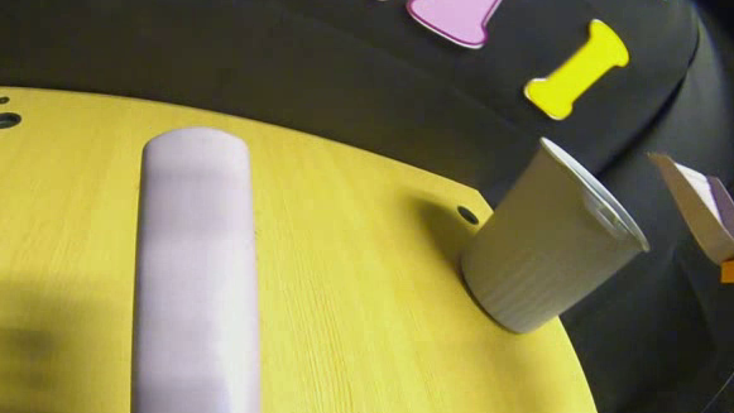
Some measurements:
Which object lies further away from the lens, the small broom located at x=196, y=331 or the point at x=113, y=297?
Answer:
The point at x=113, y=297 is further.
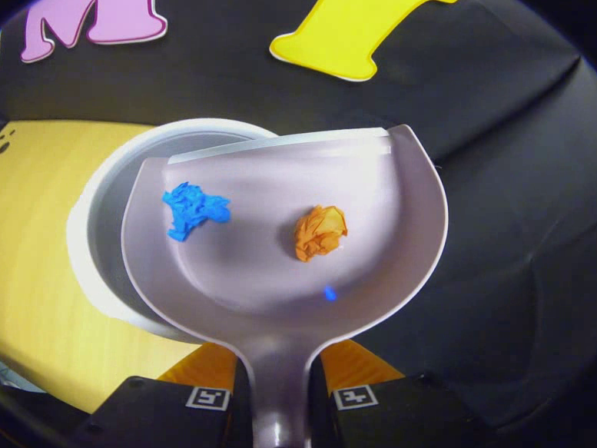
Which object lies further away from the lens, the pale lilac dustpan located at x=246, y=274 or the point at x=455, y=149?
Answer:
The point at x=455, y=149 is further.
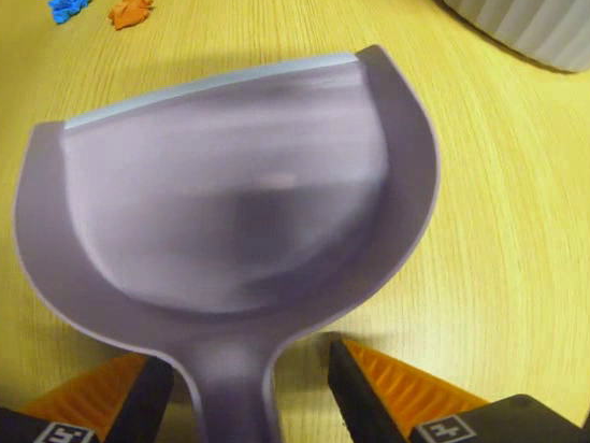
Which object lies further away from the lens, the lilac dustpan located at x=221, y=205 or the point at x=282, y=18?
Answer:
The point at x=282, y=18 is further.
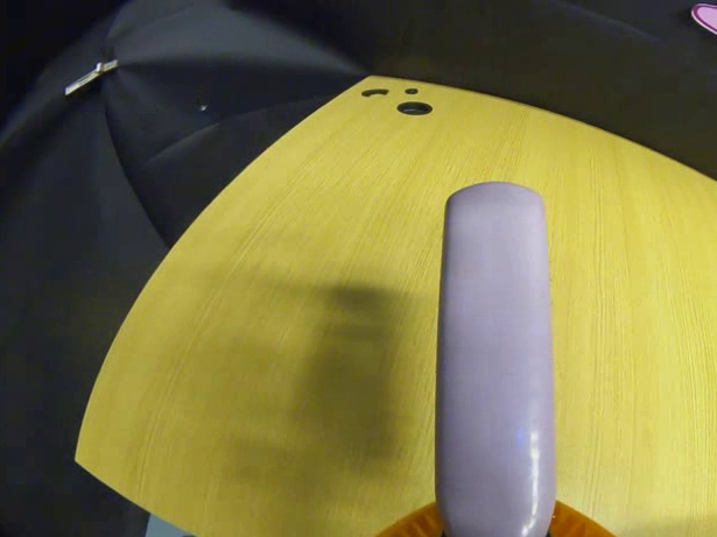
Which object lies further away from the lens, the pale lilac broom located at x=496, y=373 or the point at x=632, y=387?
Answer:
The point at x=632, y=387 is further.
